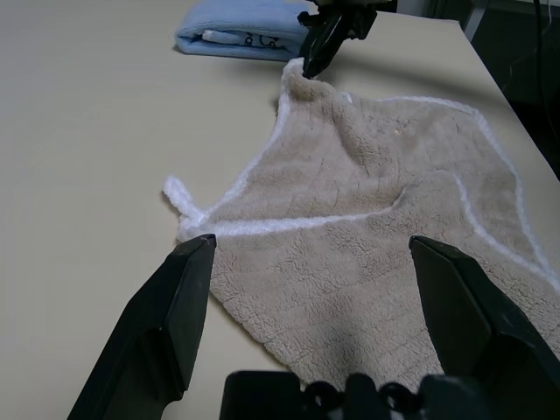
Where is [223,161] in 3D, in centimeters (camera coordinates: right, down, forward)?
(-4.7, -4.3, 28.7)

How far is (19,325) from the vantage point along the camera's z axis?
17.6 cm

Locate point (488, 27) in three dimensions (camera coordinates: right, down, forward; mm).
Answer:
(754, -671, 1231)

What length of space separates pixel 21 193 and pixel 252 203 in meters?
0.167

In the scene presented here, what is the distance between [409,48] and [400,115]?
233 mm

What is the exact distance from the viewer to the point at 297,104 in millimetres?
353

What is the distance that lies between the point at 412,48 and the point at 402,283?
1.506ft

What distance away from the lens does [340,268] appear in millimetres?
218

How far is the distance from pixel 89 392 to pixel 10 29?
59.7 centimetres

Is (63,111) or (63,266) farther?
(63,111)

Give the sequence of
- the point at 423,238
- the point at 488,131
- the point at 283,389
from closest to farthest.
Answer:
the point at 283,389 < the point at 423,238 < the point at 488,131

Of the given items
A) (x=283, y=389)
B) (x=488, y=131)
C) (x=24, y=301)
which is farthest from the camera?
(x=488, y=131)

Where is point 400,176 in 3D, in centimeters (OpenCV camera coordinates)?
(10.1, -3.1, 28.9)

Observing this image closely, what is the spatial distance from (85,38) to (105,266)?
16.03 inches

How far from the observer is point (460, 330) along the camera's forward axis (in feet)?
0.276

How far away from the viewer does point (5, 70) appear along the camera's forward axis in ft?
1.243

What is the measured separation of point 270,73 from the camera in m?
0.425

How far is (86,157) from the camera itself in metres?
0.279

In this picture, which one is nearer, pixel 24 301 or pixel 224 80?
pixel 24 301

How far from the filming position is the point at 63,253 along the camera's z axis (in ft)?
0.688

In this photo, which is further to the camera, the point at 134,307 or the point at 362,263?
the point at 362,263

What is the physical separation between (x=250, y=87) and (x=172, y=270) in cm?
34.0

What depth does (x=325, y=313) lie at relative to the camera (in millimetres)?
195
